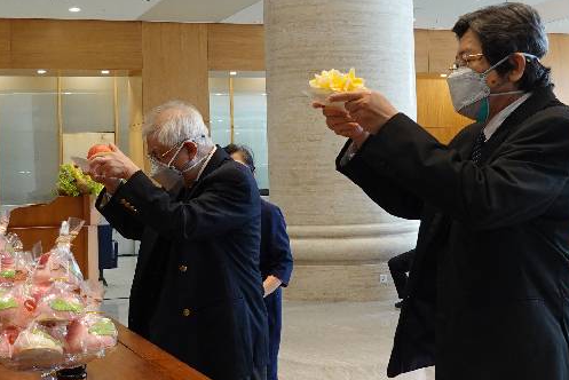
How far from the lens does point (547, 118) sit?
6.74 ft

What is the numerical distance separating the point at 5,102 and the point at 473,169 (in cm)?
1634

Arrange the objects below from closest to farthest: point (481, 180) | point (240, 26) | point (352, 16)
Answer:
point (481, 180) → point (352, 16) → point (240, 26)

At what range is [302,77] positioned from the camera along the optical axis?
9.23 meters

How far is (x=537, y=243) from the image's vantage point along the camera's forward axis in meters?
2.08

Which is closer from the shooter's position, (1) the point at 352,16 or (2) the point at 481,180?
(2) the point at 481,180

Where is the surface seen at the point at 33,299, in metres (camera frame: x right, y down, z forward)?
(-0.54, 0.23, 1.95)

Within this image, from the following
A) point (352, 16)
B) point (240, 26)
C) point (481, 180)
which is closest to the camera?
point (481, 180)

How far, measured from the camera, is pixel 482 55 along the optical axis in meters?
2.22

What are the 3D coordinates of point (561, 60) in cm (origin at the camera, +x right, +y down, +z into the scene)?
(611, -287, 2082)

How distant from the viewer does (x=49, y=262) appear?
2.19 meters

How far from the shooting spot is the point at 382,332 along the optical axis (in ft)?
25.0

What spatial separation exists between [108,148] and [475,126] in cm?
125

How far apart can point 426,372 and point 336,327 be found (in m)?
1.83

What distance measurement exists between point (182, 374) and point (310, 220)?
7.05m

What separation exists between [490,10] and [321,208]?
23.1 feet

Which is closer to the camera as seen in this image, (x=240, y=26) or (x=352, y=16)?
(x=352, y=16)

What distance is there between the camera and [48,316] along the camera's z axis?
6.15 feet

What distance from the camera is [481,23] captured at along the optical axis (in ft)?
7.28

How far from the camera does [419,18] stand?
18636 mm

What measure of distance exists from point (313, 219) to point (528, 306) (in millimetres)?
7293

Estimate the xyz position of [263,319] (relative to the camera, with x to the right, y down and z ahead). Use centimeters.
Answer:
(-8, 48, 339)
